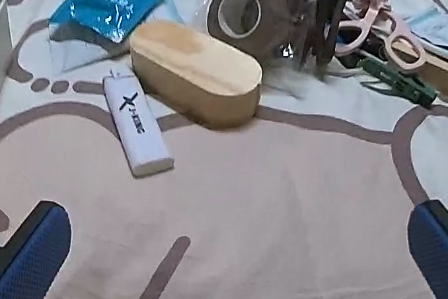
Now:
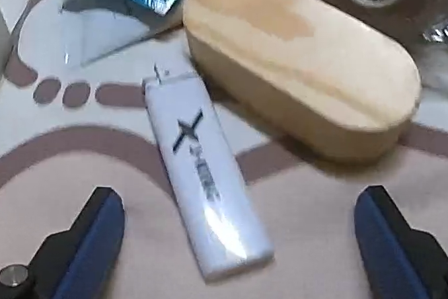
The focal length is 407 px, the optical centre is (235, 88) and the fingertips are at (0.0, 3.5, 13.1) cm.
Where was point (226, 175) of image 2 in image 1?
[149, 123]
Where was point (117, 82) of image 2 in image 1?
[87, 81]
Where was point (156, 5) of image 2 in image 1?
[113, 37]
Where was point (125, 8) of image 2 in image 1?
[93, 39]
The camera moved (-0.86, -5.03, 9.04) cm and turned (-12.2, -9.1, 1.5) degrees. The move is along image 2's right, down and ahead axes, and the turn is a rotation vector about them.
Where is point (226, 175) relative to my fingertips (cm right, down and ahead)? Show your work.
In image 1: (149, 123)
Lens distortion: small
Corrected for the turn = (149, 123) rotated by (12.2, 9.1, -1.5) degrees = (215, 37)
Shift in y = 37 − 175 = -138 px
Pixels from centre = 37 − 88 = -51 px
Depth = (focal length × move down − pixels from centre × move ahead) / shift = (407 × (-5.03) − (-51) × 9.04) / (-138) = (-2047.21 − (-461.04)) / (-138) = -1586.17 / (-138) = 11.5 cm
Right of the camera = (x − centre x) × depth / focal length = (226 − 235) × 11.5 / 407 = -0.3 cm
Down from the camera = (y − centre y) × depth / focal length = (175 − 88) × 11.5 / 407 = 2.5 cm
From the fingertips = (right, down, depth) − fingertips = (-0.3, 2.5, 11.5) − (0.0, 3.5, 13.1) = (-0.3, -1.0, -1.6) cm
Would closing now pinch that exact spot? maybe
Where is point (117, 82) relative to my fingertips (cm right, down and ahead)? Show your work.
In image 1: (87, 81)
Lens distortion: small
Corrected for the turn = (87, 81) rotated by (12.2, 9.1, -1.5) degrees = (153, -2)
Shift in y = -2 − 82 = -84 px
Pixels from centre = -2 − 88 = -90 px
Depth = (focal length × move down − pixels from centre × move ahead) / shift = (407 × (-5.03) − (-90) × 9.04) / (-84) = (-2047.21 − (-813.6)) / (-84) = -1233.61 / (-84) = 14.7 cm
Right of the camera = (x − centre x) × depth / focal length = (117 − 235) × 14.7 / 407 = -4.3 cm
Down from the camera = (y − centre y) × depth / focal length = (82 − 88) × 14.7 / 407 = -0.2 cm
From the fingertips = (right, down, depth) − fingertips = (-4.3, -0.2, 14.7) − (0.0, 3.5, 13.1) = (-4.3, -3.7, 1.6) cm
Would closing now pinch that exact spot? no
